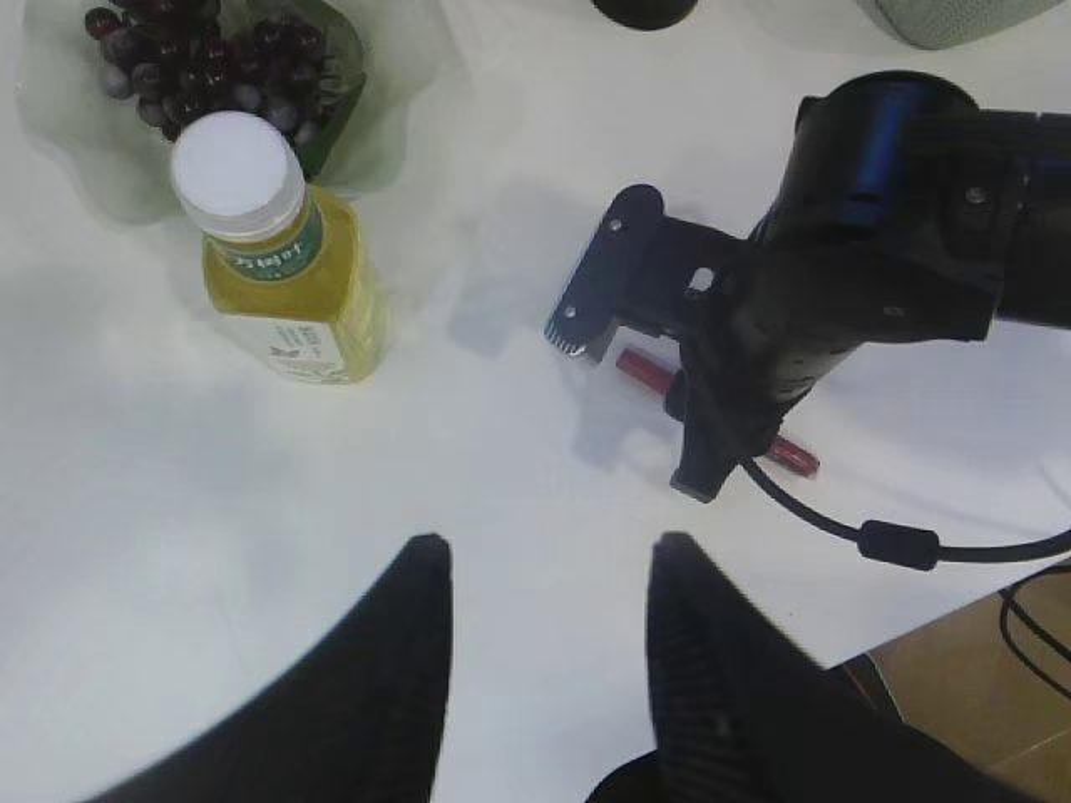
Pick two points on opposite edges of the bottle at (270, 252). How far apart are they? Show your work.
True size ~ 6.5 cm
Endpoints: (204, 274), (356, 224)
Apparent size = sqrt((356 - 204)**2 + (274 - 224)**2) = 160 px
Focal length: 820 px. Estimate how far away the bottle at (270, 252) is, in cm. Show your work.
Depth = focal length * true size / apparent size = 820 * 6.5 / 160 = 33.3 cm
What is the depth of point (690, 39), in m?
0.539
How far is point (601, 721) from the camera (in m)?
0.438
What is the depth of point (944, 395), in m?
0.497
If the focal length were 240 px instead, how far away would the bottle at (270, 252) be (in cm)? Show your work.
Depth = focal length * true size / apparent size = 240 * 6.5 / 160 = 9.8 cm
